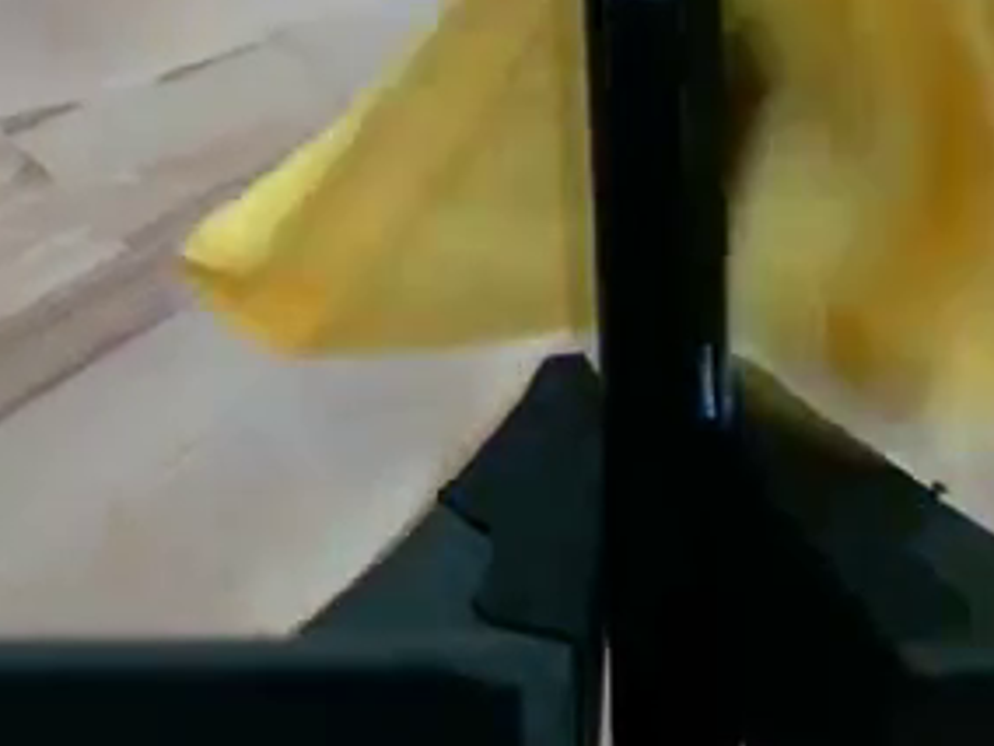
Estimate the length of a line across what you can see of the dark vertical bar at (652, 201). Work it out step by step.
Actual size: about 1.0 cm
Edges: (598, 204), (727, 199)
Size in pixels = sqrt((727 - 598)^2 + (204 - 199)^2) = 129 px
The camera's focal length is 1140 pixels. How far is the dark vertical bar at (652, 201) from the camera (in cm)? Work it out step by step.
Depth = focal length * actual size / size in pixels = 1140 * 1.0 / 129 = 8.8 cm
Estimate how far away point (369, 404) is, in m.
0.29
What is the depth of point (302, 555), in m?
0.25
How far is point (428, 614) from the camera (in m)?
0.06
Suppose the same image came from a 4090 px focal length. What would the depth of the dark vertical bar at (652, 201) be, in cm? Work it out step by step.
Depth = focal length * actual size / size in pixels = 4090 * 1.0 / 129 = 31.7 cm
